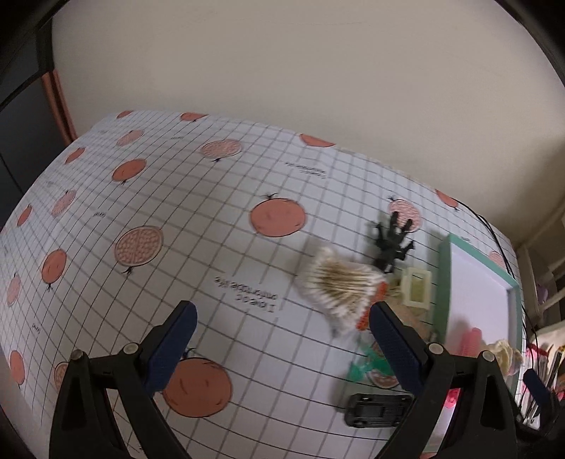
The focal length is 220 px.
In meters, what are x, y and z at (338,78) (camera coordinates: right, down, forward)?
(0.104, -0.302, 0.305)

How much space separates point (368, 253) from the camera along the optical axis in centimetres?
25.3

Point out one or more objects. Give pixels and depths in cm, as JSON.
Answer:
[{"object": "green clip", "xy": [366, 364], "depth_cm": 18.1}, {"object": "black toy car", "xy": [379, 409], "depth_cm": 13.5}]

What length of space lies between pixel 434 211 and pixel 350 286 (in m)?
0.26

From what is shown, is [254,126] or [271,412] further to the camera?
[254,126]

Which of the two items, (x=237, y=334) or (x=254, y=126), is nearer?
(x=237, y=334)

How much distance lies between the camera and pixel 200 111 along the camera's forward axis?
1.477ft

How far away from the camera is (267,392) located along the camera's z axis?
0.16m

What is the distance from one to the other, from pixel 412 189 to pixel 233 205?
311 millimetres

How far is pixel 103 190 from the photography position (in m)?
0.27

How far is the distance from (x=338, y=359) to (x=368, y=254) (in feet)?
0.43

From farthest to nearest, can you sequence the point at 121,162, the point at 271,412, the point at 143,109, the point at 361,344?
the point at 143,109 > the point at 121,162 > the point at 361,344 > the point at 271,412

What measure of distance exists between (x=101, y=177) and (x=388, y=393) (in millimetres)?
545

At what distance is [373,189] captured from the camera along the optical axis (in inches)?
12.58

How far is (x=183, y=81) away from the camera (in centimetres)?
38.9

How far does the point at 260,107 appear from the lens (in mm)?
406

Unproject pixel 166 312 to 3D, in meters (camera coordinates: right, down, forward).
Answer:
(-0.118, 0.071, 0.192)

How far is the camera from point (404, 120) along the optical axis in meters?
0.32
